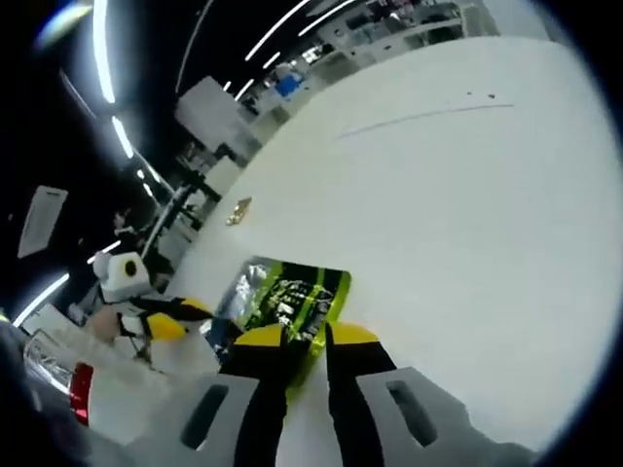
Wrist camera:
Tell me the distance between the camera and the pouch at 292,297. 15.4 cm
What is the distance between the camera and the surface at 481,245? 8.6 cm
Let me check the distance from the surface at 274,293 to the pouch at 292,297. 2.4 cm
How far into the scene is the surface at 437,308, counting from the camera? 8.7 cm
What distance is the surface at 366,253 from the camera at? 14.2 cm
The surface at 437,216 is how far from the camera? 11.8 cm
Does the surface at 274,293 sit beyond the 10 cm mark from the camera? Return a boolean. True
